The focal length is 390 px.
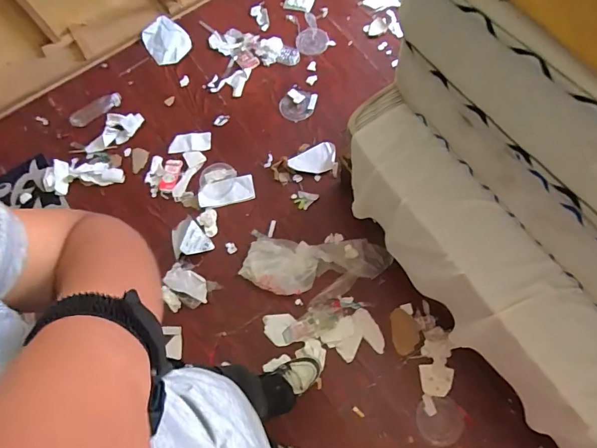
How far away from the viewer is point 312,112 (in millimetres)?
1590

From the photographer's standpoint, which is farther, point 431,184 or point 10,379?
point 431,184

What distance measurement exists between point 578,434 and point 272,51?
1.609 metres

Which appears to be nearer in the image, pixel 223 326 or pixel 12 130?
pixel 223 326

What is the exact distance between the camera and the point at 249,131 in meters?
1.596

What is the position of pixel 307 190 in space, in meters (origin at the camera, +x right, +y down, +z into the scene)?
(0.035, -0.127, 1.477)

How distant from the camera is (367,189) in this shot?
1.182 m

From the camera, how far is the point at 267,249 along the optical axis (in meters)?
1.371

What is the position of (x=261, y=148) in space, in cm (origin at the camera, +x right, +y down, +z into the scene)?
(-14.5, -29.6, 155.7)

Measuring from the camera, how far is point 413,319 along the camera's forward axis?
1.290m

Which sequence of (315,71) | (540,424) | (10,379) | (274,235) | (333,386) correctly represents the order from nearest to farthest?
1. (10,379)
2. (540,424)
3. (333,386)
4. (274,235)
5. (315,71)

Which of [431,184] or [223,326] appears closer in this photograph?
[431,184]

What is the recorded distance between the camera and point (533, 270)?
34.61 inches

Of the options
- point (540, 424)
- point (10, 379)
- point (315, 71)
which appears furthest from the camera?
point (315, 71)

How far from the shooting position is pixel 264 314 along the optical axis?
4.412 ft

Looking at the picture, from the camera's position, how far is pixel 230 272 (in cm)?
140.7

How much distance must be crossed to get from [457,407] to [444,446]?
0.117 meters

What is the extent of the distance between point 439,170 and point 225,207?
0.792 m

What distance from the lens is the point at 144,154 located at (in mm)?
1569

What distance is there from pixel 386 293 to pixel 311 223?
1.180 feet

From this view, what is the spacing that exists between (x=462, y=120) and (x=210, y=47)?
1196mm

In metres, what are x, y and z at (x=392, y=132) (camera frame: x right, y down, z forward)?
(0.253, -0.245, 1.048)

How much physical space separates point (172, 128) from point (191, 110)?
0.347 ft
